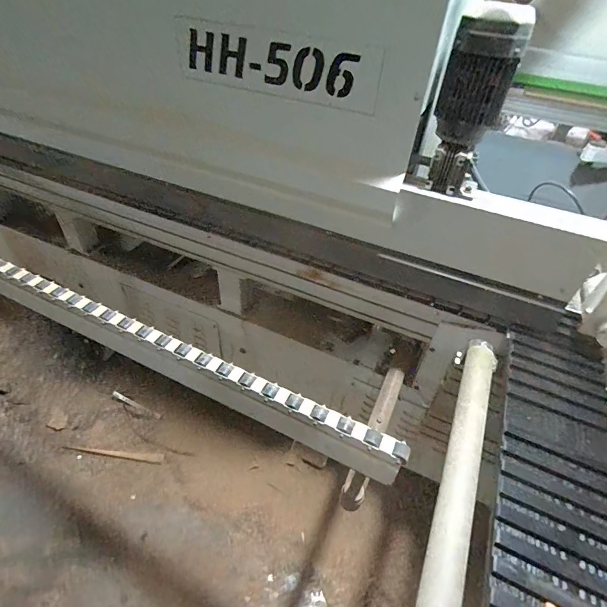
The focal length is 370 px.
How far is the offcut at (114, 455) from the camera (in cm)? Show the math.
Edge pixels: (65, 449), (164, 458)
Actual span: about 40.1 cm
Span in the image = sqrt((164 - 65)^2 + (458 - 449)^2) = 99 px
Distance from the camera = focal length * actual span / span in the image = 370 * 40.1 / 99 = 149.9 cm
